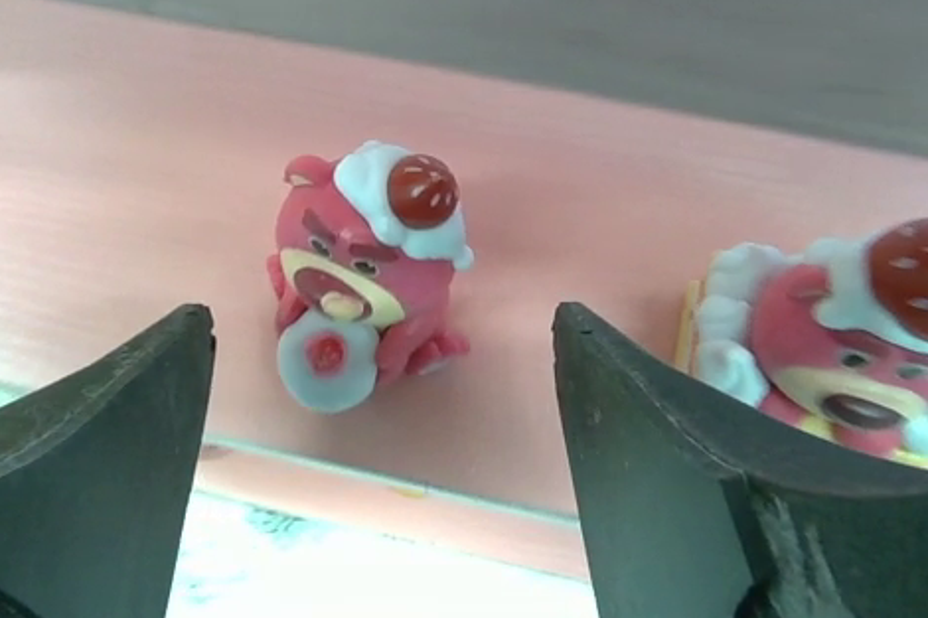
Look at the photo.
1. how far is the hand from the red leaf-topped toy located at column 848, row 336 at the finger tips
roughly 0.08 m
